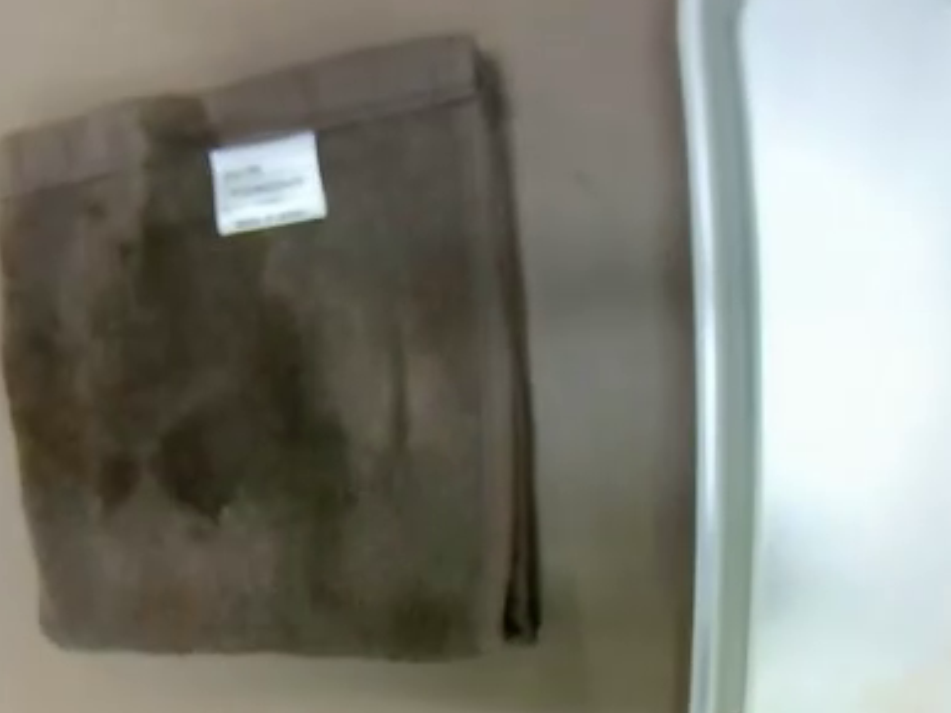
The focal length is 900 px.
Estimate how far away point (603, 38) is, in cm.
21.6
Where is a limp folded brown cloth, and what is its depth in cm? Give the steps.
Pixel: (273, 372)
Edge pixels: (237, 84), (297, 652)
Span in pixels = sqrt((297 - 237)^2 + (652 - 84)^2) = 571 px
Physical span: about 15.9 cm
Depth = focal length * physical span / span in pixels = 900 * 15.9 / 571 = 25.1 cm
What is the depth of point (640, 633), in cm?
24.0
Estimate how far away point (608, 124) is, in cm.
22.0
